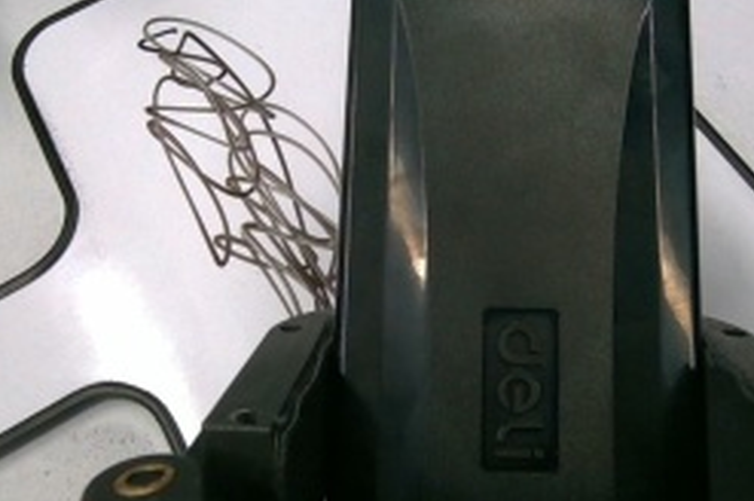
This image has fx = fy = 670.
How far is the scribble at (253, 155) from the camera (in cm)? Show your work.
Real size ~ 3.9 cm
Edges: (183, 191), (309, 128)
Size in the image = sqrt((309 - 183)**2 + (191 - 128)**2) = 141 px
Depth = focal length * real size / size in the image = 670 * 3.9 / 141 = 18.5 cm
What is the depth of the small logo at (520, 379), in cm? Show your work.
Real size ~ 1.8 cm
Edges: (520, 310), (520, 468)
Size in the image = 468 - 310 = 158 px
Depth = focal length * real size / size in the image = 670 * 1.8 / 158 = 7.6 cm
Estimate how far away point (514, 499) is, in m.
0.074
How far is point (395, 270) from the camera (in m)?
0.079
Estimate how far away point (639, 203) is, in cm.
8.0
